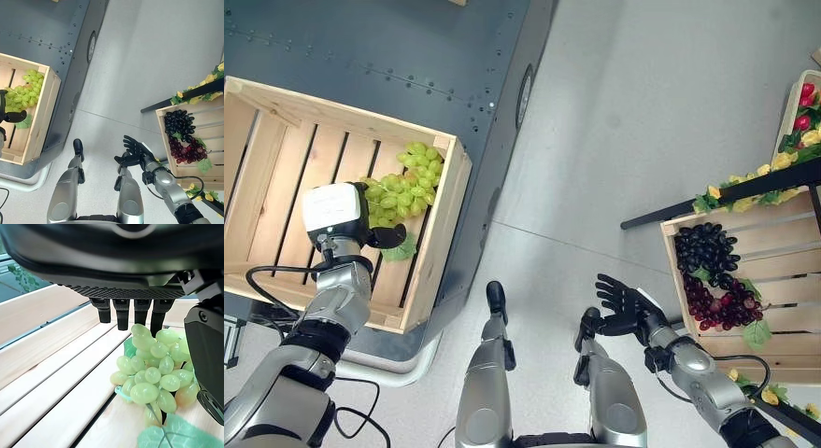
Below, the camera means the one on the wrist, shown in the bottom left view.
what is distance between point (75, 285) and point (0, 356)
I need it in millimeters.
257 millimeters
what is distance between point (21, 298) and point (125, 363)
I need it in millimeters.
234 millimeters
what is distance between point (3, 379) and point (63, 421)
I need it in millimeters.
156 millimeters
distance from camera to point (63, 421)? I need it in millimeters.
170 millimeters
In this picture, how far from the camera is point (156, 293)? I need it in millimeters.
81 millimeters
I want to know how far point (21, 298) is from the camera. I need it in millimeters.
285 millimeters
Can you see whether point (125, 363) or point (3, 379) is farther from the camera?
point (3, 379)
